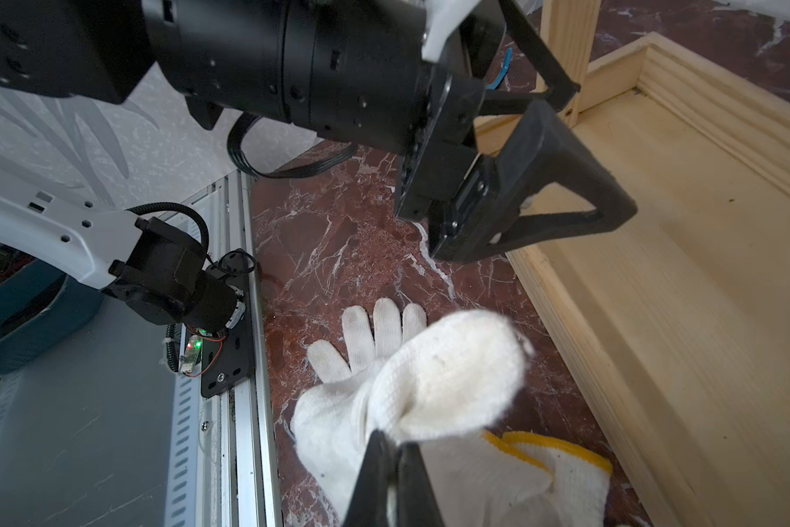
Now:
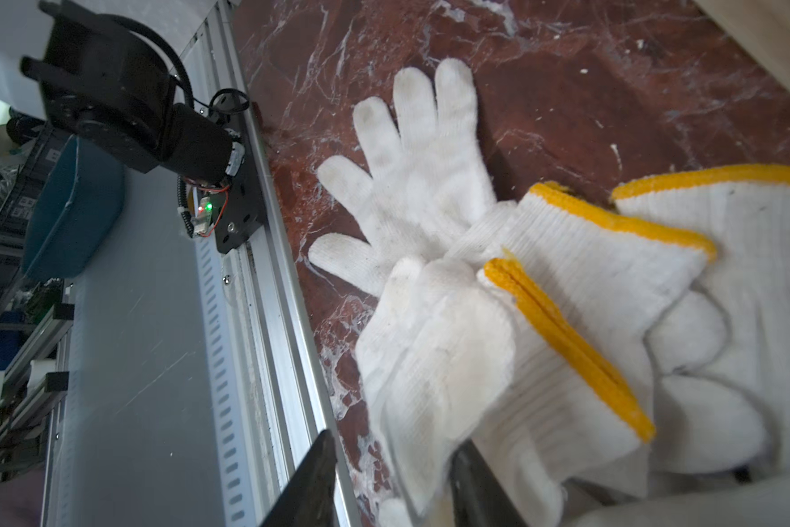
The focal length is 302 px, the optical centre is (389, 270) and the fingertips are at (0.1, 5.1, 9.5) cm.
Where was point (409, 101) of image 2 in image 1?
[383, 320]
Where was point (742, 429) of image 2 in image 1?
out of view
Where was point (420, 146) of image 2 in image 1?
[387, 355]
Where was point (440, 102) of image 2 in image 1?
[404, 331]
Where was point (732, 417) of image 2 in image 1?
out of view
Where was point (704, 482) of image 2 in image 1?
out of view
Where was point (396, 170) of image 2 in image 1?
[368, 369]
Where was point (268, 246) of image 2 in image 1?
[251, 400]
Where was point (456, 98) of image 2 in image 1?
[415, 333]
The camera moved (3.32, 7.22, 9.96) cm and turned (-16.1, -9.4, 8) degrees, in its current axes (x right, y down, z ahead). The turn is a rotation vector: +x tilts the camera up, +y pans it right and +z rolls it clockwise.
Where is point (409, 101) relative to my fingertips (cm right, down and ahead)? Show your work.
Match in image 1: (383, 320)
Lens distortion: small, but non-square pixels can throw off triangulation
Depth by eye ≈ 22.4 cm
Right of the camera ≈ 1.4 cm
Down from the camera ≈ -11.6 cm
From the fingertips = (right, down, depth) - fingertips = (1.4, -11.6, 22.4) - (0.1, 5.1, 9.5) = (1.3, -16.7, 12.9) cm
Between the fingers? no
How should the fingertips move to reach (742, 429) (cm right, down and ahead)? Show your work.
Match in image 1: out of view, so can't triangulate
Depth by eye ≈ 9.6 cm
Right of the camera ≈ 11.2 cm
Down from the camera ≈ 4.7 cm
From the fingertips = (right, down, depth) - fingertips = (11.2, 4.7, 9.6) - (0.1, 5.1, 9.5) = (11.1, -0.4, 0.1) cm
Between the fingers? no
